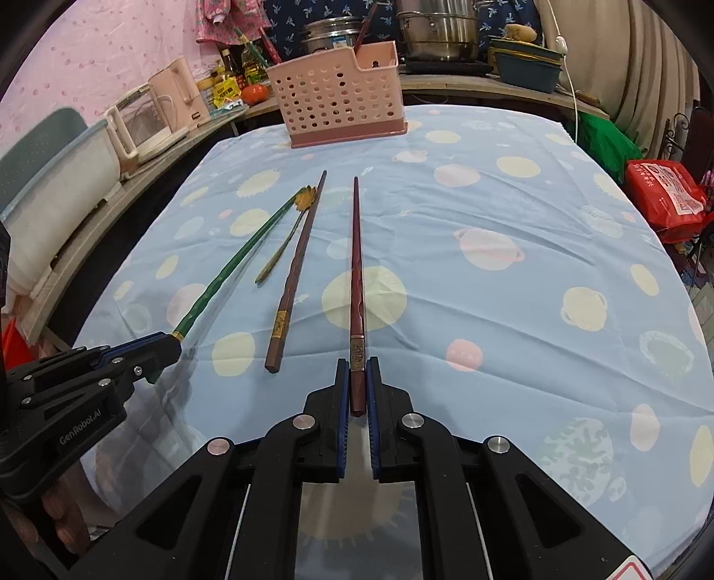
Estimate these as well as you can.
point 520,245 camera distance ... 175 millimeters
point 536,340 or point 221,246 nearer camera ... Point 536,340
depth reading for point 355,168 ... 287 millimeters
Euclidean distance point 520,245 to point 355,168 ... 197 millimeters
